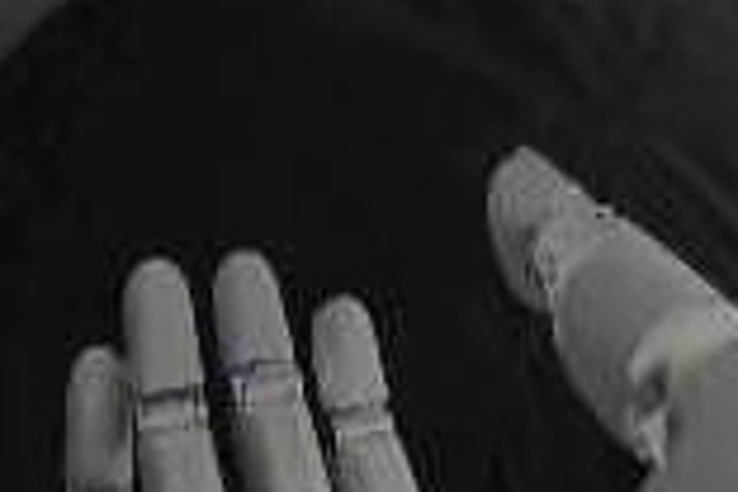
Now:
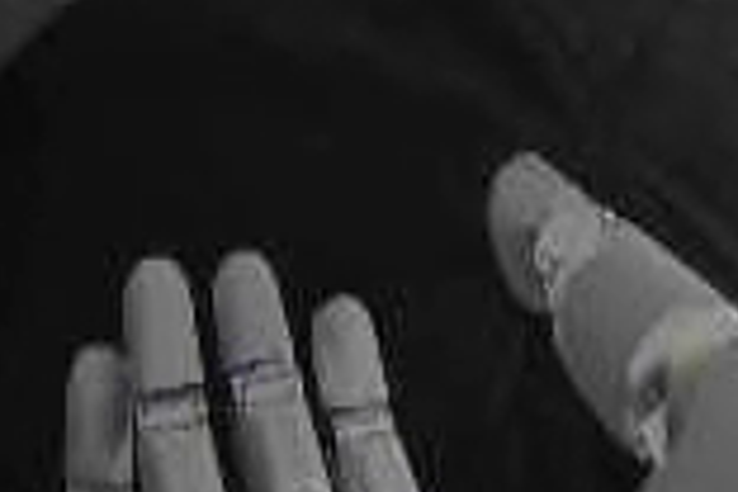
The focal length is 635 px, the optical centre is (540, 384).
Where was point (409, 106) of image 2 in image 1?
[433, 86]
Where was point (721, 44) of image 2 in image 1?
out of view
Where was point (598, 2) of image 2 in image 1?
out of view
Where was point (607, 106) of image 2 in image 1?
[629, 91]
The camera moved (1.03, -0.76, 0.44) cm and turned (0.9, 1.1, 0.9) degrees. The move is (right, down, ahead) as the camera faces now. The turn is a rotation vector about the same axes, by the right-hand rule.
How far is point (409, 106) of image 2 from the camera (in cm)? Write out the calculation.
Same point in image 1: (433, 86)
Lens distortion: too large to triangulate
Depth ≈ 78.5 cm
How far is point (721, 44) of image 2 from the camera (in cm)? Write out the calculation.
Same point in image 1: out of view, so can't triangulate
Depth ≈ 126.4 cm
